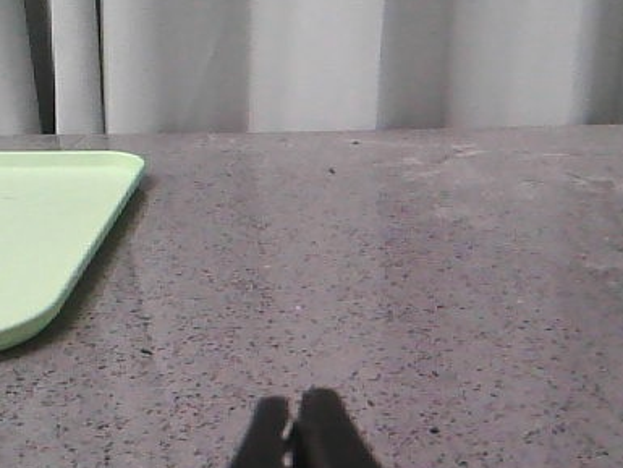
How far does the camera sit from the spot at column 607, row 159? 57.3 centimetres
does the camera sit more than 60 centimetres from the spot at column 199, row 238 No
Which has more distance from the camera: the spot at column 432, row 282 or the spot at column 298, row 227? The spot at column 298, row 227
